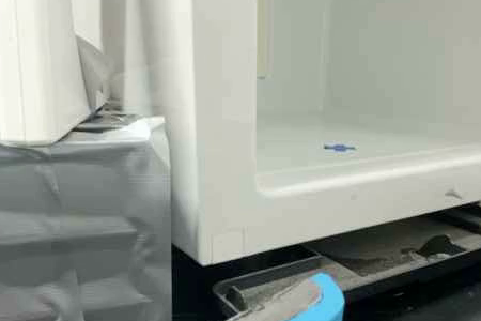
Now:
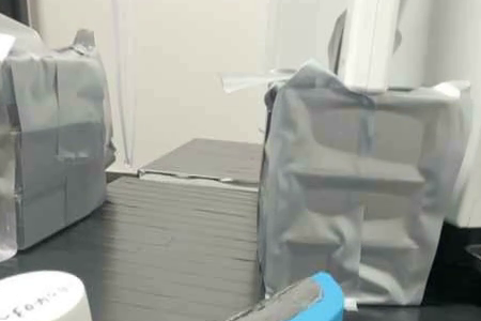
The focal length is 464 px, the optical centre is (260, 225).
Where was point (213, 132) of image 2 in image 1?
hidden
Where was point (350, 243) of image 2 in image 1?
[68, 312]
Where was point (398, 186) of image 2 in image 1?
[108, 241]
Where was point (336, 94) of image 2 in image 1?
out of view
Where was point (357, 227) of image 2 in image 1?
[72, 292]
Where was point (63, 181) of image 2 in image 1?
out of view
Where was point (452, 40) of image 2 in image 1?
[161, 66]
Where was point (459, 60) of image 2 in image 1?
[169, 88]
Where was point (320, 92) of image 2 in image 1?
out of view
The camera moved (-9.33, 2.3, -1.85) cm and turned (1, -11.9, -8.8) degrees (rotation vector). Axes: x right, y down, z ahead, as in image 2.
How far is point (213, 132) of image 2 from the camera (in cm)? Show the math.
In image 1: hidden, so can't triangulate
Depth by eye ~ 106.9 cm
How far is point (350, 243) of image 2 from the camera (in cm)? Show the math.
In image 1: (68, 312)
Lens distortion: small
With the camera's turn undone = (68, 312) rotated by (-1, 11.9, 8.8) degrees = (162, 293)
Parallax in x = 162 - 350 = -188 px
Pixels from centre = 162 - 260 = -98 px
Depth = (focal length * move right - pixels from centre * move ahead) / parallax = (464 * (-9.33) - (-98) * (-1.85)) / (-188) = (-4329.12 - 181.3) / (-188) = -4510.42 / (-188) = 24.0 cm
